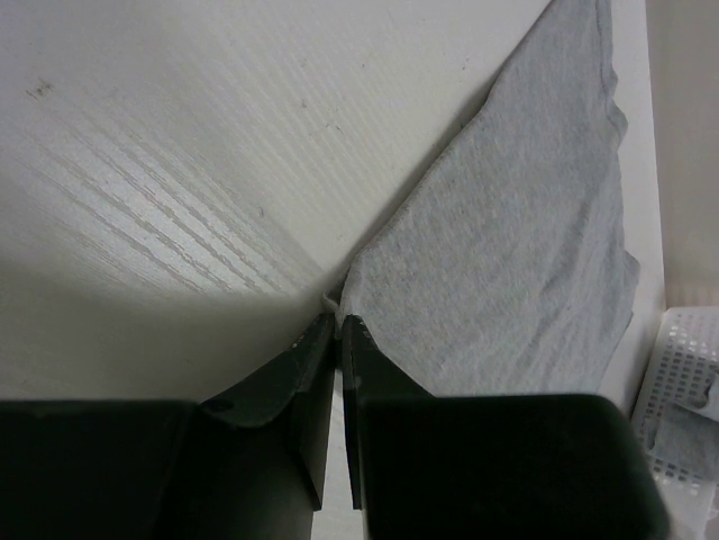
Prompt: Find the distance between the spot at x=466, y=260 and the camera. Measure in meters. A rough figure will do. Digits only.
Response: 0.21

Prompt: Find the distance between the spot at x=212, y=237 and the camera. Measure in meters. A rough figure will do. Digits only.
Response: 0.12

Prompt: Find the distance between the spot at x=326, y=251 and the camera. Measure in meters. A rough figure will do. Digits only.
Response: 0.15

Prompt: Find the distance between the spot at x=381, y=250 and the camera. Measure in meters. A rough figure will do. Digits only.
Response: 0.16

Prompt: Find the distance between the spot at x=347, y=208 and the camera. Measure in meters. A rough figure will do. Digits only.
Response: 0.15

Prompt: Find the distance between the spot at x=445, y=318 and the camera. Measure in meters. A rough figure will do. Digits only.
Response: 0.21

